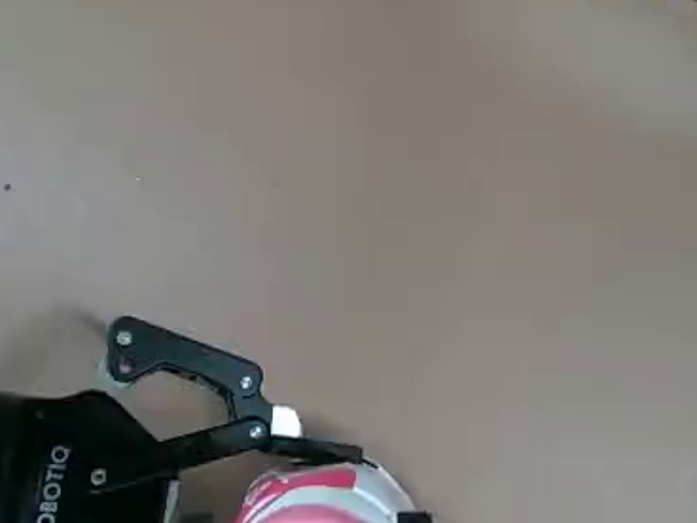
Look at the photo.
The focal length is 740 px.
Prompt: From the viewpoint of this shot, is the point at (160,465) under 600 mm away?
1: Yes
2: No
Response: 1: Yes

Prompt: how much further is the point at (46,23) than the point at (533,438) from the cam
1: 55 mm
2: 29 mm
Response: 1: 55 mm

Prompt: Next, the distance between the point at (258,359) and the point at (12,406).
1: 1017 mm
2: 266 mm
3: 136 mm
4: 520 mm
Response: 3: 136 mm

